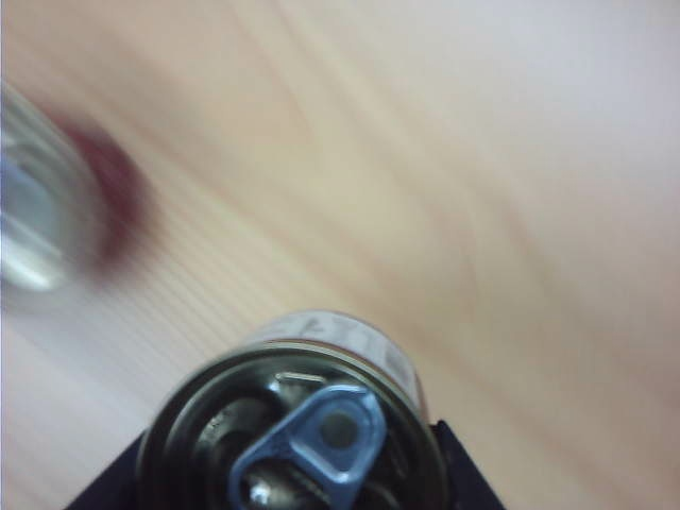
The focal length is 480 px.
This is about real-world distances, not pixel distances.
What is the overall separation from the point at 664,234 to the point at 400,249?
0.284ft

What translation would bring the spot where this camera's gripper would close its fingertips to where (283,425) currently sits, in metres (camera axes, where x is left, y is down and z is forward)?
(0.002, -0.009, -0.016)

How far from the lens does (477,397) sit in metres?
0.17

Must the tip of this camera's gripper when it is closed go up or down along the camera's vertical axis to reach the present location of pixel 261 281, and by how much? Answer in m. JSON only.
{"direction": "up", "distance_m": 0.027}

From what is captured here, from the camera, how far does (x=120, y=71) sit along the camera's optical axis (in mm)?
172

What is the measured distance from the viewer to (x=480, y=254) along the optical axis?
165 mm

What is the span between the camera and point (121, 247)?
0.578 feet

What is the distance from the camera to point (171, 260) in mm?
175

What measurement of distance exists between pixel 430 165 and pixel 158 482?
124 millimetres

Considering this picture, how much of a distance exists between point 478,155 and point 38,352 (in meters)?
0.17

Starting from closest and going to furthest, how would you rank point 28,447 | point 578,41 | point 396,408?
point 396,408
point 578,41
point 28,447

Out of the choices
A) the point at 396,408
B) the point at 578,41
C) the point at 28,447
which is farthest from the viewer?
the point at 28,447

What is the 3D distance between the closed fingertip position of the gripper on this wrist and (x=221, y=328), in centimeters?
8.7

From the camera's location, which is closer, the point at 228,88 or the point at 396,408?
the point at 396,408

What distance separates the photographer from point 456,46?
16.1cm

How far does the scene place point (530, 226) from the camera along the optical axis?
0.536ft

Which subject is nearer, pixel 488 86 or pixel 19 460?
pixel 488 86

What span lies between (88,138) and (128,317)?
0.216ft

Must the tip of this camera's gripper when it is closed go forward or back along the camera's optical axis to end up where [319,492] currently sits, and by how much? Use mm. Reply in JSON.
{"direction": "back", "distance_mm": 19}

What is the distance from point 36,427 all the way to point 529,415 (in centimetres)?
18.1

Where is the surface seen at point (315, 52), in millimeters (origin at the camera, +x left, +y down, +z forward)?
(11, -68, 165)

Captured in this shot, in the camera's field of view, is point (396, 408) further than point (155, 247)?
No

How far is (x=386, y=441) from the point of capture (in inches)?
3.25

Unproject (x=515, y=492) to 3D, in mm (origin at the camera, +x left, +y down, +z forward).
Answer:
(-59, 83, 168)

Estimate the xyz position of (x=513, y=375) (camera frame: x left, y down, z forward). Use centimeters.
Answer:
(-5.8, 4.2, 16.7)

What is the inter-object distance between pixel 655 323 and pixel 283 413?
138mm

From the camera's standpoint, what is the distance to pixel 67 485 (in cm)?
18.2
